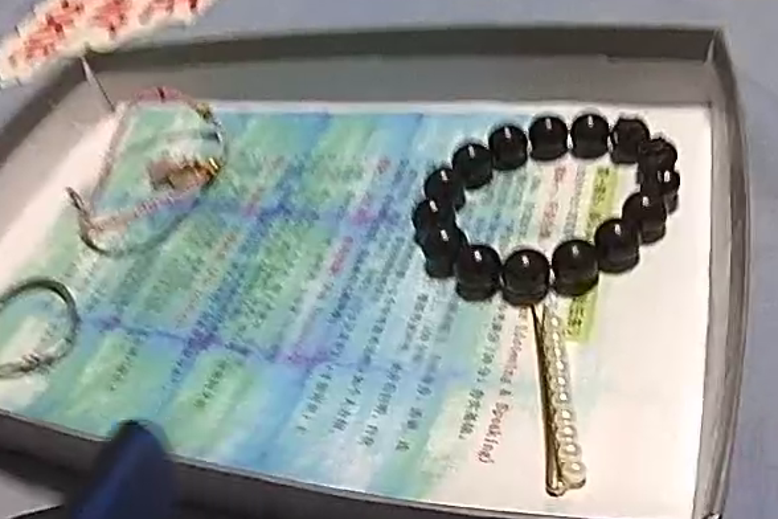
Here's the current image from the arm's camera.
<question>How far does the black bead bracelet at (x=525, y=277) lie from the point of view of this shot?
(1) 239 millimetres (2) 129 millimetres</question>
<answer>(1) 239 millimetres</answer>
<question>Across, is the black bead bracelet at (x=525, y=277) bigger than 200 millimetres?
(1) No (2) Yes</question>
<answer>(1) No</answer>
